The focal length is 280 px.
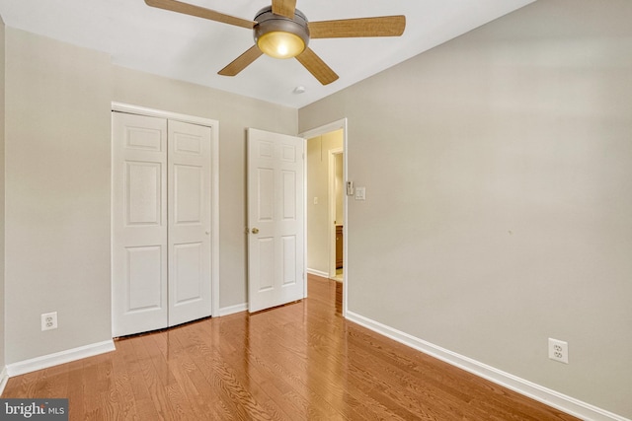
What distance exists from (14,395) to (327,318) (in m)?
2.39

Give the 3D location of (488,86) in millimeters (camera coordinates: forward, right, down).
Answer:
(2002, 1224, -884)

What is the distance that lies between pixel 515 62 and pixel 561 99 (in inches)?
15.2

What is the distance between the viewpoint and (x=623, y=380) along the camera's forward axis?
151 cm

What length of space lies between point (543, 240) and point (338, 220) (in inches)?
135

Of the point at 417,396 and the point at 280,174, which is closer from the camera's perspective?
the point at 417,396

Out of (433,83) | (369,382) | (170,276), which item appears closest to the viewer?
(369,382)

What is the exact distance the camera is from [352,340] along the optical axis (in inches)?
101

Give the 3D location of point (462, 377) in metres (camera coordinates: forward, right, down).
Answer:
(2.02, 1.05, 1.20)

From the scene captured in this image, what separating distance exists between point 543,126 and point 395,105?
1.18m

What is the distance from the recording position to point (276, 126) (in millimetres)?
3590

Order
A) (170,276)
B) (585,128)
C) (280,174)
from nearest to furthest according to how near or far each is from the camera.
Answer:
(585,128) < (170,276) < (280,174)

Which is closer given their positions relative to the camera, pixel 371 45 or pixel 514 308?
pixel 514 308

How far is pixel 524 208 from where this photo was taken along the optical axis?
1.84 metres

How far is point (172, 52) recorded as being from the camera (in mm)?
2375

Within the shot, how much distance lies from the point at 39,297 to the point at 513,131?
3.59 metres

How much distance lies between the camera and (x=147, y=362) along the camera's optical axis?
2.19m

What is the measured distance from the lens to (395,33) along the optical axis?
4.86ft

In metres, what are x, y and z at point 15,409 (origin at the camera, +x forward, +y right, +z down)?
(1.63, -1.74, 1.16)

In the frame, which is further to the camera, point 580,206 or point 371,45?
point 371,45

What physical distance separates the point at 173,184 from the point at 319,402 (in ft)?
7.59

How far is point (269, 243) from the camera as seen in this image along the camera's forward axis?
3.37 metres

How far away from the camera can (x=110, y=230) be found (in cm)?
240
